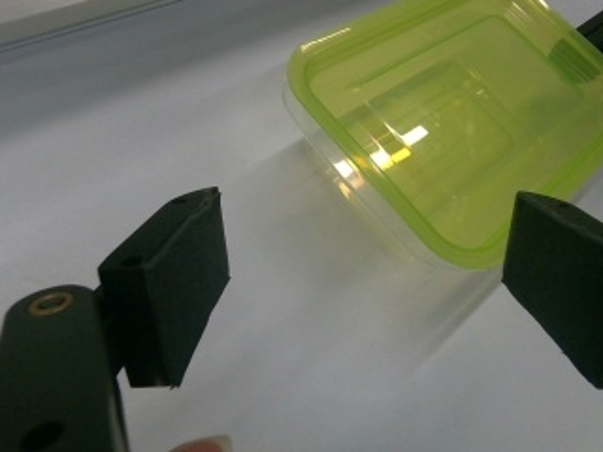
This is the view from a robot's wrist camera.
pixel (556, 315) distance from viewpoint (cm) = 8.3
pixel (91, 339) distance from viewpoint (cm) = 6.5
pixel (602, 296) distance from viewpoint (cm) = 7.1
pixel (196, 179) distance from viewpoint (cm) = 18.3
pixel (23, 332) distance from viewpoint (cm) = 6.7
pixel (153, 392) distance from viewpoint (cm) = 14.7
